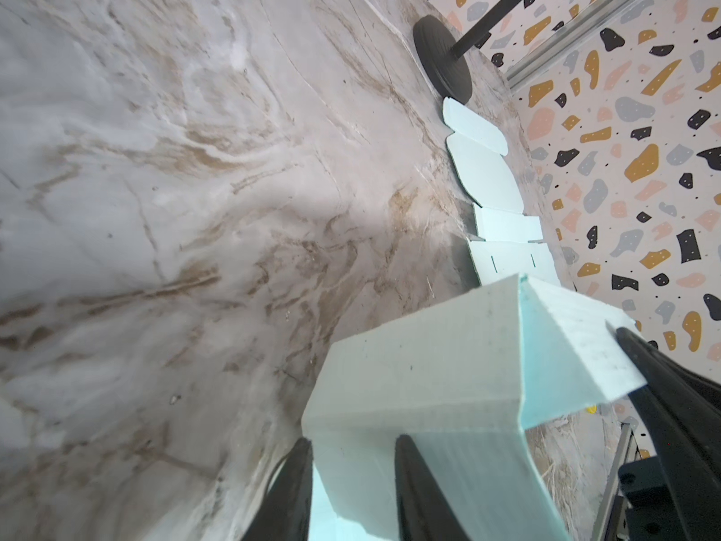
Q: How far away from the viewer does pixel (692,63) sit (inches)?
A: 21.6 inches.
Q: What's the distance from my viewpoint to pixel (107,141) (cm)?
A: 13.4 centimeters.
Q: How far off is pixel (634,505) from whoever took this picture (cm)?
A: 15.5 centimeters.
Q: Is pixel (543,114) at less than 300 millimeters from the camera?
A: No.
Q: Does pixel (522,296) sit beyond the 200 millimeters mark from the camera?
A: No.
